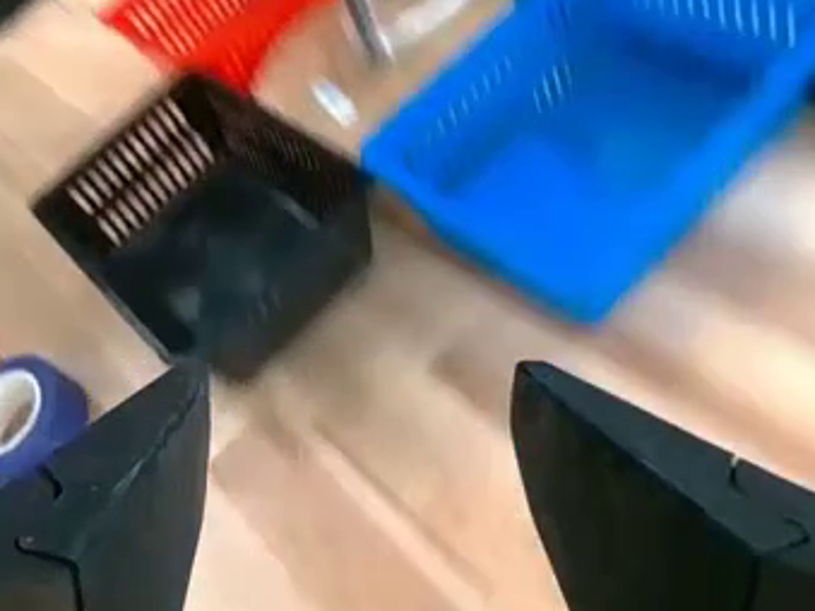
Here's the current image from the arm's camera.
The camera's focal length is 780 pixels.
> When packing items in order from the camera's right side to its left side, would the gripper be packed after the blue tape roll? Format: JSON
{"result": "no"}
> Measuring x from the photo's centre, increasing to the right, is the blue basket seen at (568,145)'s horizontal error negative or positive? Format: JSON
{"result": "positive"}
> Quick one, camera's view: which side of the blue tape roll is farther from the gripper, right or left? Format: JSON
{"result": "left"}
